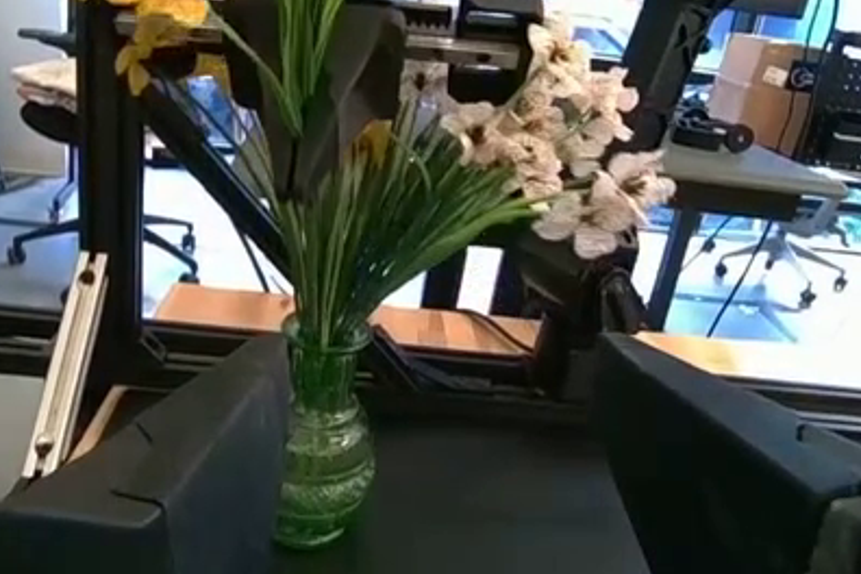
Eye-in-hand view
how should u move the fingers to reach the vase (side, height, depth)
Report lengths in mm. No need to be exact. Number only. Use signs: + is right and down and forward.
(-46, 201, 220)

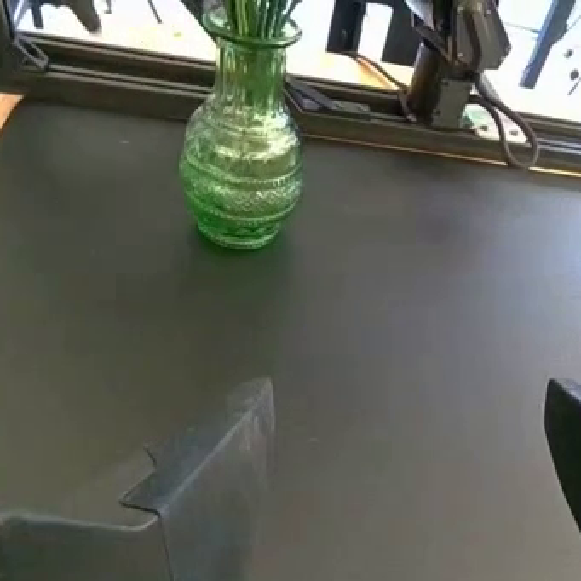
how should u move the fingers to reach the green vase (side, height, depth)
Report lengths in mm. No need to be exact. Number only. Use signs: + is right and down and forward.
(-83, -31, 226)

